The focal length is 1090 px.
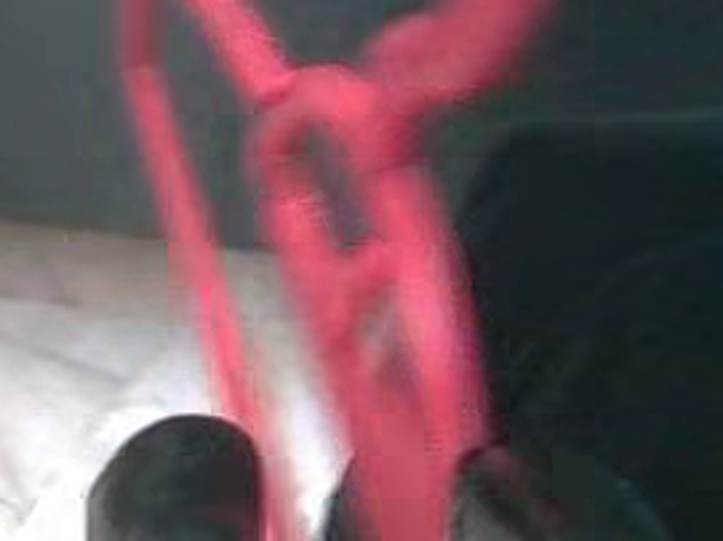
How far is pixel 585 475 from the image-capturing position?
8.6cm

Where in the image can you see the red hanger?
(401, 342)

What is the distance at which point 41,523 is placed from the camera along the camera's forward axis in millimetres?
952

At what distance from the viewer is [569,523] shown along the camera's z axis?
0.255 feet

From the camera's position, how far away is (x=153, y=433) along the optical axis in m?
0.098

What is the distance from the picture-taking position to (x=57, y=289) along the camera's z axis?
1173 millimetres

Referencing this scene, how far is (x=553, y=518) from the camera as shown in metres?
0.079
